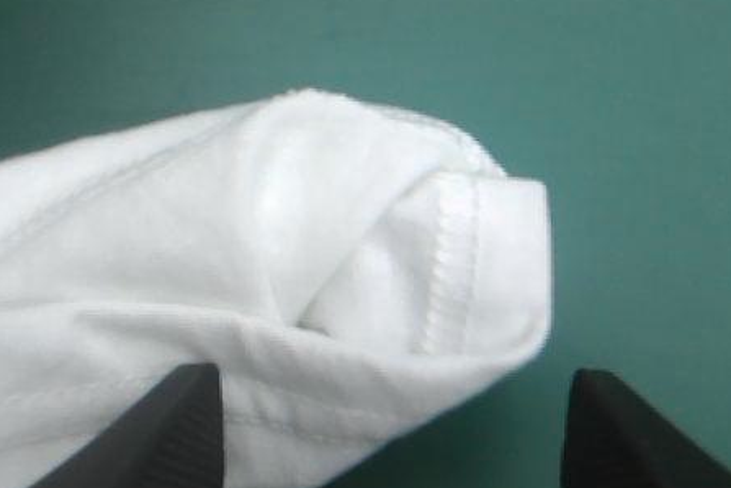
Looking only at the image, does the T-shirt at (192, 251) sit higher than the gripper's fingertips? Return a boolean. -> true
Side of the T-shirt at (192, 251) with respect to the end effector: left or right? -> left
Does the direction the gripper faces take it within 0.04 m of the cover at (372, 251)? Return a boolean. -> true
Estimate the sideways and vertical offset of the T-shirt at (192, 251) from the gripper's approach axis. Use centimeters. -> left 3.2 cm, up 2.2 cm
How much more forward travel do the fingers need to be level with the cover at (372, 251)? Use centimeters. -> 1.8 cm
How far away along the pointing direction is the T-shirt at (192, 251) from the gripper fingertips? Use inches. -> 0.6 in
